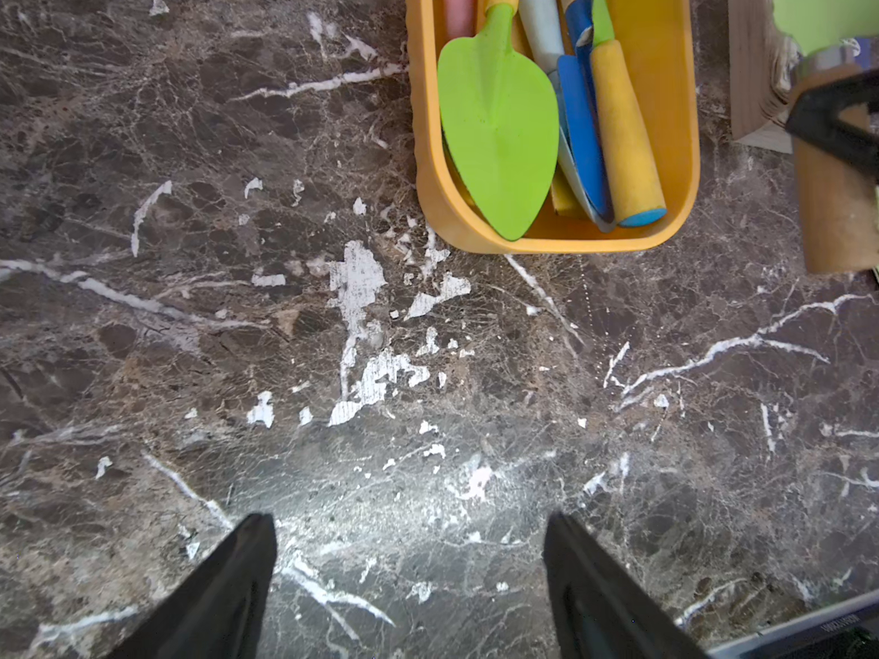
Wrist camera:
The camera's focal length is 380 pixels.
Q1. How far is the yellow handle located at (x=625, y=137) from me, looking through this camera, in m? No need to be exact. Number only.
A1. 0.22

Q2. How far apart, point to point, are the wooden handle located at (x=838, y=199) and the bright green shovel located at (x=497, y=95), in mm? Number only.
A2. 152

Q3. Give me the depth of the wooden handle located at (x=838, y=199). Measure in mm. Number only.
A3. 151

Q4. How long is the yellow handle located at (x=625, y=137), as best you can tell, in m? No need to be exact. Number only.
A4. 0.10

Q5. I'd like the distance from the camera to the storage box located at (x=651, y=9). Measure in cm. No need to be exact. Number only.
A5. 23

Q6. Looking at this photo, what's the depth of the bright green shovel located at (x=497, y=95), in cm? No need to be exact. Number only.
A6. 21

